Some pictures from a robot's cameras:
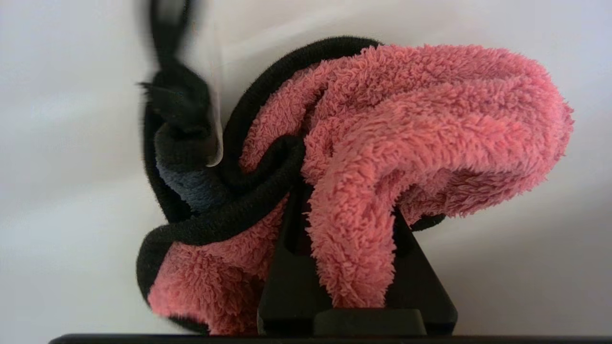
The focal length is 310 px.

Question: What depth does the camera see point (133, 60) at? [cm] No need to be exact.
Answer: Point (133, 60) sits about 11 cm away.

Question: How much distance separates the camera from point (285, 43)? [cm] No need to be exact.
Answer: It's roughly 11 cm from the lens.

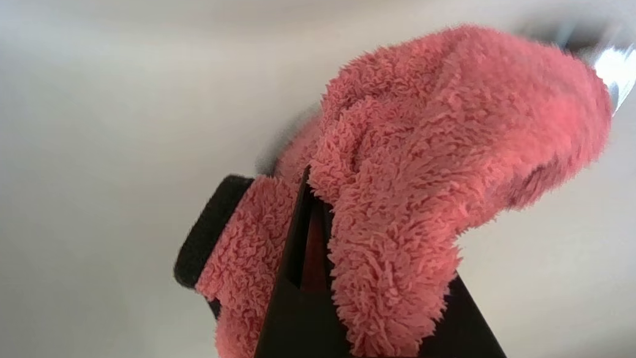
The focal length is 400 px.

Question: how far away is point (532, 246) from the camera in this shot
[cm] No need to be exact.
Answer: Somewhere near 21 cm.

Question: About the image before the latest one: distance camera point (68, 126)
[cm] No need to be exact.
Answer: I'd estimate 11 cm.

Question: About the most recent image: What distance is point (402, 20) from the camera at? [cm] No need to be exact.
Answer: It's 22 cm away.

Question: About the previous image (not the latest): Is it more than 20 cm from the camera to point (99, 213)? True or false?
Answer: false

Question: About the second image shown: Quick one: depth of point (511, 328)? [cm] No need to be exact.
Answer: Its depth is about 21 cm.

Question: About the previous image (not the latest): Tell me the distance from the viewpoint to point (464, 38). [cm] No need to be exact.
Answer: The depth is 11 cm.

